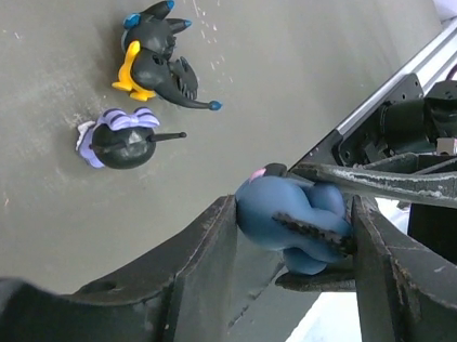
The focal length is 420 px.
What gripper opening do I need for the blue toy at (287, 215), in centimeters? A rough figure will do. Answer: Around 3 centimeters across.
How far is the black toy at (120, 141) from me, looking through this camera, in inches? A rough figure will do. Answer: Maybe 9 inches.
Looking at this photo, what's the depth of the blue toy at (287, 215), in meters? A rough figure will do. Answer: Somewhere near 0.13 meters.
